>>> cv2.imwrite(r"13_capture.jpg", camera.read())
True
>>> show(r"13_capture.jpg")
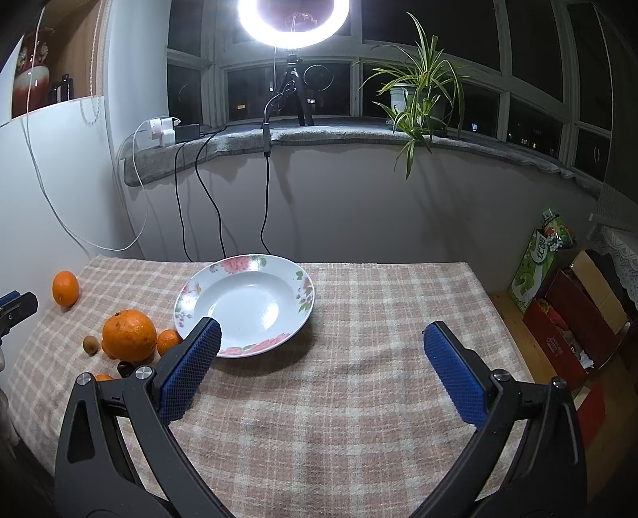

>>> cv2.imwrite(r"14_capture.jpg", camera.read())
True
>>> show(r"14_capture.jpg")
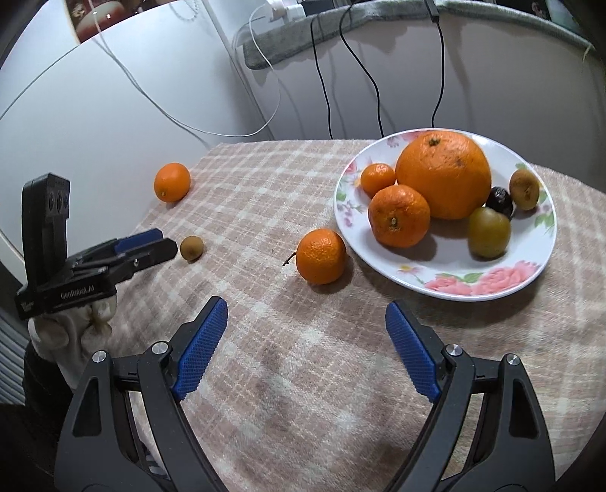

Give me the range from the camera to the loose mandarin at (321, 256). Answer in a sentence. The loose mandarin at (321, 256) lies at roughly 14.4 cm from the camera.
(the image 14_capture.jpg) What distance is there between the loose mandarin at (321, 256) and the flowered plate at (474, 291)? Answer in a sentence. Going straight from the loose mandarin at (321, 256) to the flowered plate at (474, 291) covers 9.2 cm.
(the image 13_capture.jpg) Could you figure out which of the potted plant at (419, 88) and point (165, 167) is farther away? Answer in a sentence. Between the potted plant at (419, 88) and point (165, 167), the greater distance from the camera belongs to point (165, 167).
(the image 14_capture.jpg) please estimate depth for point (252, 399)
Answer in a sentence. The distance between the lens and point (252, 399) is 12.1 cm.
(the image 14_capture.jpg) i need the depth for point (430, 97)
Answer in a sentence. Point (430, 97) lies at roughly 31.2 cm from the camera.
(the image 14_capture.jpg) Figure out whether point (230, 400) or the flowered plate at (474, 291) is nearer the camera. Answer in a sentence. Between the flowered plate at (474, 291) and point (230, 400), the lens is nearest to the flowered plate at (474, 291).
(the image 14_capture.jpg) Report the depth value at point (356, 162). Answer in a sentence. Along the camera's viewing axis, point (356, 162) is 19.1 cm out.
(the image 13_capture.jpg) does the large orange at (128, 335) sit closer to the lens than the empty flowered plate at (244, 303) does yes
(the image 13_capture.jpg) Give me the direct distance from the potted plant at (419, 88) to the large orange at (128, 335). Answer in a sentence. A string stretched from the potted plant at (419, 88) to the large orange at (128, 335) would measure 57.0 cm.
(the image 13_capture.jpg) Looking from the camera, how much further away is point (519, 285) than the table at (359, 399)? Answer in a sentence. Relative to the table at (359, 399), point (519, 285) is further back by 37.8 cm.
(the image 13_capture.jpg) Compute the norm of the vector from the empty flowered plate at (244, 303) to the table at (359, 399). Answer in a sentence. The 3D distance between the empty flowered plate at (244, 303) and the table at (359, 399) comes to 18.7 cm.
